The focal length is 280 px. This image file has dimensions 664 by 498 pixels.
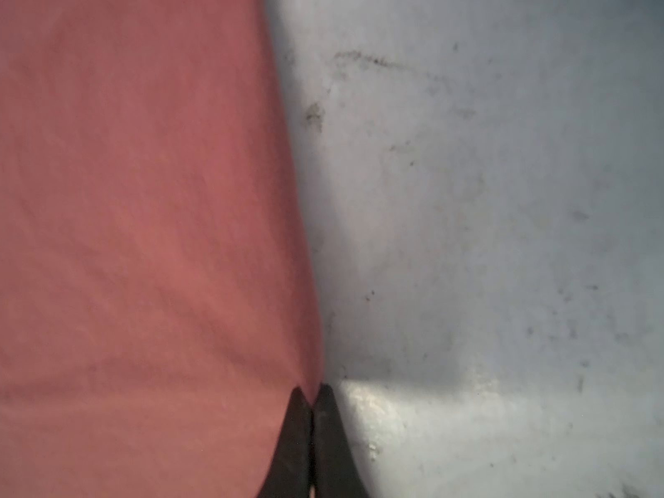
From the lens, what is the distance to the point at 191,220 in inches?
3.76

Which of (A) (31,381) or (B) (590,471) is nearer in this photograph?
(B) (590,471)

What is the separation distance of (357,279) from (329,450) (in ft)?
0.154

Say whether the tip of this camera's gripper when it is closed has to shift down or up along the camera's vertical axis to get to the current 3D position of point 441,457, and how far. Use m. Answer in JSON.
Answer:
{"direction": "down", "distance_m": 0.020}

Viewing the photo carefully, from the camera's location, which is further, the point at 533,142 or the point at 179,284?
the point at 179,284

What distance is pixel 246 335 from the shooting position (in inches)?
4.12

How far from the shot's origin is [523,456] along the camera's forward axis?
0.318ft

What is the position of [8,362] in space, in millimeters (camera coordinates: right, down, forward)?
(-162, 53, 127)

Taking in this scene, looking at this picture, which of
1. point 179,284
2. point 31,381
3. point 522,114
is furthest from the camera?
point 31,381

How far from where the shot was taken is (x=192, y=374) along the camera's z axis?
0.108 metres

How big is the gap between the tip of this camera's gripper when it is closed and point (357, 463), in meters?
0.038

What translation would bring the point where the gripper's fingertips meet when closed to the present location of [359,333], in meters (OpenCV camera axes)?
(0.018, -0.021, 0.006)

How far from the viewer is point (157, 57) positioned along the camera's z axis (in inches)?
3.43

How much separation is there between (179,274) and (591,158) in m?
0.131

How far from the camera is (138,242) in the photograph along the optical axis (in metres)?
0.100

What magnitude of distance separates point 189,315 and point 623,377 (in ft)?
0.455

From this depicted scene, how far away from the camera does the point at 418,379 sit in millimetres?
99

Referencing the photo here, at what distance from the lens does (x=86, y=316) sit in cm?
11.3

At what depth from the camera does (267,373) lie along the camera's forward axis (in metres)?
0.107

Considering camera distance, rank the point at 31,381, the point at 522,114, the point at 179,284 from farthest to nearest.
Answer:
the point at 31,381 > the point at 179,284 > the point at 522,114

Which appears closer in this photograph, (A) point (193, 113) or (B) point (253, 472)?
(A) point (193, 113)

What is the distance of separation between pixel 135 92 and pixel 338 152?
0.238ft

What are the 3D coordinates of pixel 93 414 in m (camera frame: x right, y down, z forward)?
(-0.110, 0.071, 0.121)

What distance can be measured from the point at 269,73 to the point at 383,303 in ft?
0.264

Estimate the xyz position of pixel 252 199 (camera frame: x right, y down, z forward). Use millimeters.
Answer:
(-28, -16, 94)

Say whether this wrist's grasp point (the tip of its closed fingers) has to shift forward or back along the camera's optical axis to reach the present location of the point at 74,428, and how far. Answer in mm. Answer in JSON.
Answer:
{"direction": "forward", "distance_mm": 32}

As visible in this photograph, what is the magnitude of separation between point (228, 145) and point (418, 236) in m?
0.068
